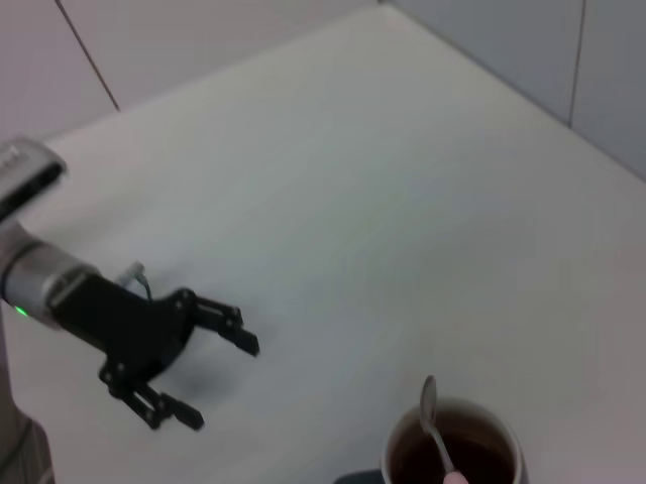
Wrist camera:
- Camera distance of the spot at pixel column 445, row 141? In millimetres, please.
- ~647 mm
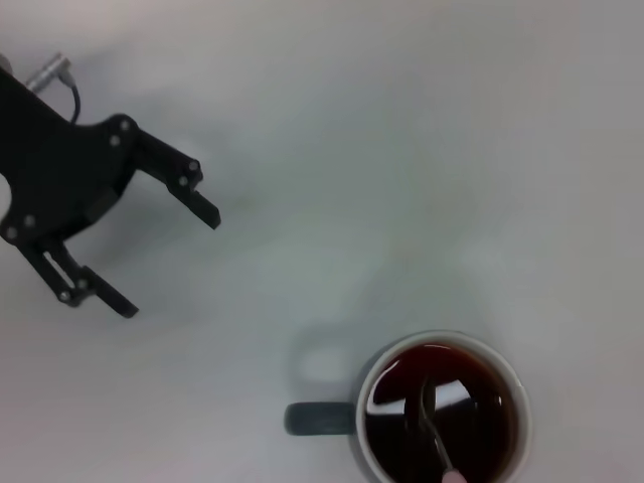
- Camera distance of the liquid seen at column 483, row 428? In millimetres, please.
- ~326 mm
